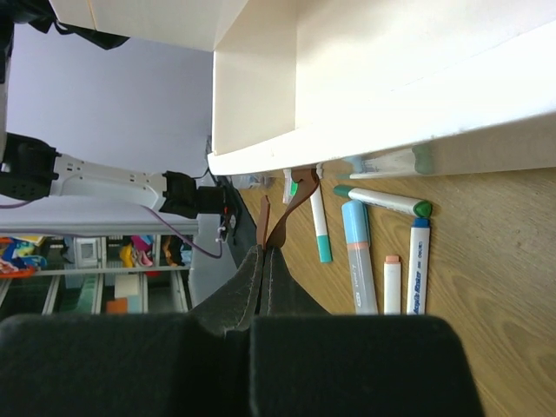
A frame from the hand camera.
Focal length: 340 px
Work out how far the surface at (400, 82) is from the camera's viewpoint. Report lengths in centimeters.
About 16.7 cm

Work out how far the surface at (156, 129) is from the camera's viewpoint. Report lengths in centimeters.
About 92.7 cm

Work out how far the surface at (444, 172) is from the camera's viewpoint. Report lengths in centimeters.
About 22.9 cm

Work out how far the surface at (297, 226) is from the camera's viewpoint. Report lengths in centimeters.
About 45.9 cm

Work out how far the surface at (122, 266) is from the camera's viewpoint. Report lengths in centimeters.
About 273.2 cm

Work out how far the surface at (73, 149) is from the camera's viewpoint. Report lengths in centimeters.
About 87.7 cm

